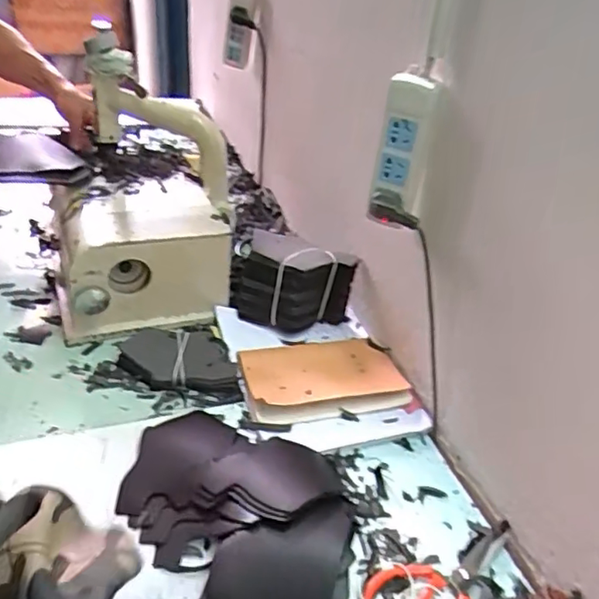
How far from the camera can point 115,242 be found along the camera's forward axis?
0.77m

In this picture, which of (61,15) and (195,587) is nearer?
(195,587)

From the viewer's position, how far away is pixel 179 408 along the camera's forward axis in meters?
0.72

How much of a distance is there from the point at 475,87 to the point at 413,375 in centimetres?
36.1

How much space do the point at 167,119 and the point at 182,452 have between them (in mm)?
509

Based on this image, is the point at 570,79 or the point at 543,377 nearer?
the point at 570,79

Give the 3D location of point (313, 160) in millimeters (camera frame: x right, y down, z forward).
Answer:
(32, -309, 1295)

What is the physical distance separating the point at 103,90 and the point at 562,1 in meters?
0.61

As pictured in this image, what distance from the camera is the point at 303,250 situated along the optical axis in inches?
33.56

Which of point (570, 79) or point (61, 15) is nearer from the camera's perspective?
point (570, 79)

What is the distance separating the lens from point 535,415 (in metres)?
0.65

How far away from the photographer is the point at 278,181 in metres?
1.37

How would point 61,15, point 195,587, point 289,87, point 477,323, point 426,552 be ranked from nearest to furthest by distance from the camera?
point 195,587 < point 426,552 < point 477,323 < point 289,87 < point 61,15

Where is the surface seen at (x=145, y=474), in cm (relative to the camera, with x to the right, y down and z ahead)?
(-16.5, 18.7, 62.3)

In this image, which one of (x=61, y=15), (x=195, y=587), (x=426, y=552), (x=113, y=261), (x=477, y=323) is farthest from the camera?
(x=61, y=15)

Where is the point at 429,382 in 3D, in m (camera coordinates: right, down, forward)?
(0.167, 0.106, 0.746)

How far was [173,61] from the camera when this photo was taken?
258.6cm

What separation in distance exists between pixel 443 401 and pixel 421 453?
7.1 centimetres

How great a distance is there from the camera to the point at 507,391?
669 mm

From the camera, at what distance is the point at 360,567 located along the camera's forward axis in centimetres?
56.7

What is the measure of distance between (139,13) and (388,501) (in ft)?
8.21

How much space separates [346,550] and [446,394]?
0.810 feet

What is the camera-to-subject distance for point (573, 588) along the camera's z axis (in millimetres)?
535
